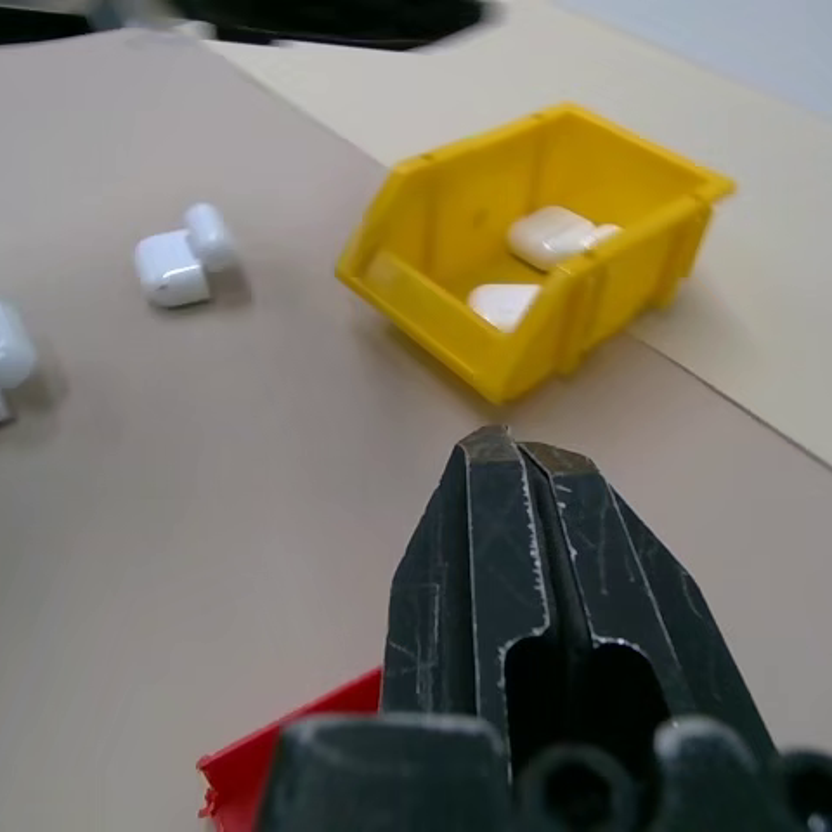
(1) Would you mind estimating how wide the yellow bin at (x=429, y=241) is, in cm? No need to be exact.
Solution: 15 centimeters
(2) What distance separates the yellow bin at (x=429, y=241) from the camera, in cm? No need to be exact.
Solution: 36 centimeters
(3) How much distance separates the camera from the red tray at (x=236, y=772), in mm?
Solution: 198 millimeters
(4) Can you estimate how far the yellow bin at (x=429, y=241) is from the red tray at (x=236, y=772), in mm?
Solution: 261 millimeters
